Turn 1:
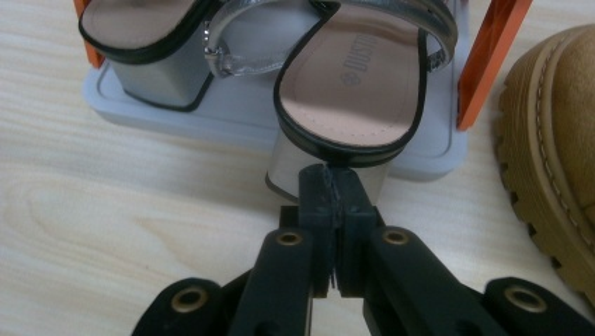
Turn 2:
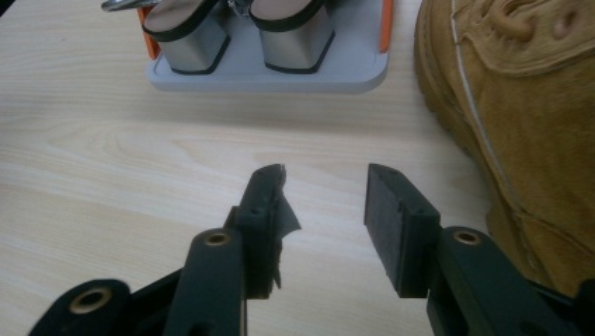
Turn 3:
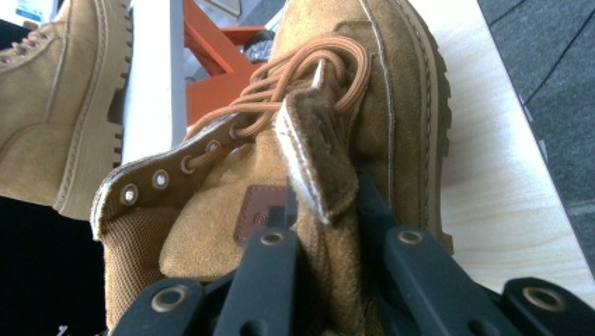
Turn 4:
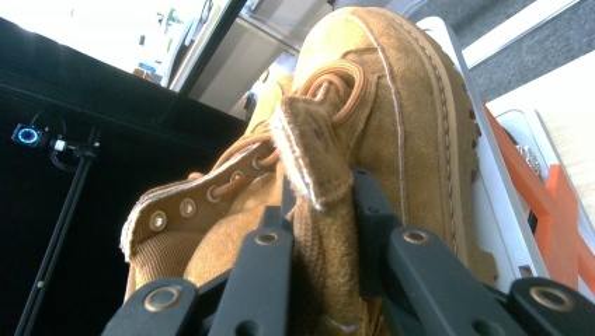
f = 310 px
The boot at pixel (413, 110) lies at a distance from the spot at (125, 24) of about 2567 mm.
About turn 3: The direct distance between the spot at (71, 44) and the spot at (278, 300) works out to 389 mm.
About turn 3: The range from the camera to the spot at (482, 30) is 235 mm.
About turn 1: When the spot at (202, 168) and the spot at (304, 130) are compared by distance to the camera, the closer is the spot at (304, 130).
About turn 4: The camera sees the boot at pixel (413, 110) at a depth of 131 mm.
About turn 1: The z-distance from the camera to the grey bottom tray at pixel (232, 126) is 180 mm.
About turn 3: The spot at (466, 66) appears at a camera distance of 242 mm.
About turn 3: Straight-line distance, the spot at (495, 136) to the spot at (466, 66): 62 mm.
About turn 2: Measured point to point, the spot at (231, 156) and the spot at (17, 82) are 348 mm apart.
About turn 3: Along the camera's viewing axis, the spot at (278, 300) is 54 mm out.
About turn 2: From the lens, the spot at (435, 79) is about 203 mm away.
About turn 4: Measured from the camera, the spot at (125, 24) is 2137 mm away.
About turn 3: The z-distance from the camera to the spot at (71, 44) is 321 mm.
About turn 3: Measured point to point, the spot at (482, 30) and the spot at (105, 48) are 375 mm apart.
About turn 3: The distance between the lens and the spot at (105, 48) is 341 mm.
